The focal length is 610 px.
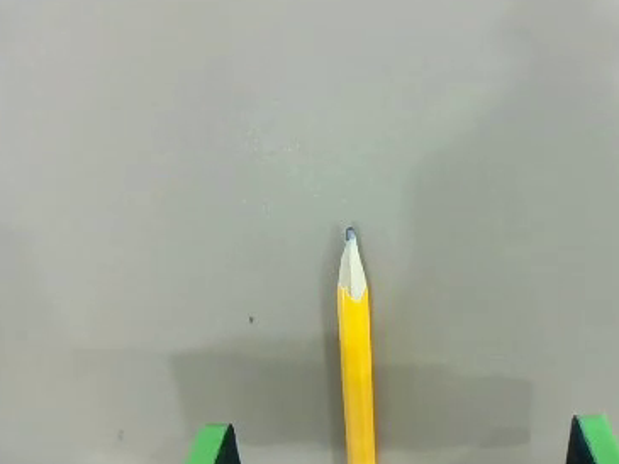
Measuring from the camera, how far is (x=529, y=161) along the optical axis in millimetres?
135

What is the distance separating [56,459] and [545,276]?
163mm

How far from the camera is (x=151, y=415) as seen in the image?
0.567 feet

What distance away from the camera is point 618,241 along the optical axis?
0.137 m

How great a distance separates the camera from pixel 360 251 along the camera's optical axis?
14.8 centimetres

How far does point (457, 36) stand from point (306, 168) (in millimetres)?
46

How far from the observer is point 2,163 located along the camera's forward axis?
15.6cm

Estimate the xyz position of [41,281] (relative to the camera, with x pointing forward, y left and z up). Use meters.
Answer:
(0.165, 0.077, -0.013)

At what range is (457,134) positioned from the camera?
13.6 cm

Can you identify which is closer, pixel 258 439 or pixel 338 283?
pixel 338 283

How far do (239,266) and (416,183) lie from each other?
4.8 centimetres

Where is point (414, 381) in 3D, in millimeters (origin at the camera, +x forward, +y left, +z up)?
(156, -27, -39)

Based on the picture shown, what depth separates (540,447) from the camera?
157 mm

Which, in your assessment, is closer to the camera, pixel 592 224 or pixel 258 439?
pixel 592 224

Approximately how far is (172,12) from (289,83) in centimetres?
3.3

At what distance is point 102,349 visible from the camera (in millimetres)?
168
